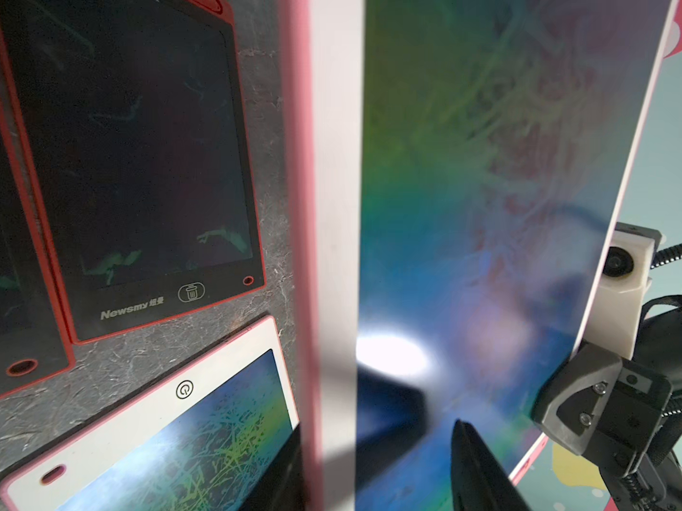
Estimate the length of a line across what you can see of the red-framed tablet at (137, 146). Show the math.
Real size ≈ 15.2 cm
Edges: (29, 173), (244, 121)
Size in the image = √((244 - 29)² + (173 - 121)²) = 221 px
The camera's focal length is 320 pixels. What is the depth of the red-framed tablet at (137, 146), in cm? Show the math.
Depth = focal length · real size / size in the image = 320 · 15.2 / 221 = 22.0 cm
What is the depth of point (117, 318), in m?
0.205
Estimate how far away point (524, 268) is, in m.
0.105
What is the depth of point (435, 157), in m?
0.062
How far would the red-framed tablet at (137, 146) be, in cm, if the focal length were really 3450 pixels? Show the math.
Depth = focal length · real size / size in the image = 3450 · 15.2 / 221 = 237.3 cm
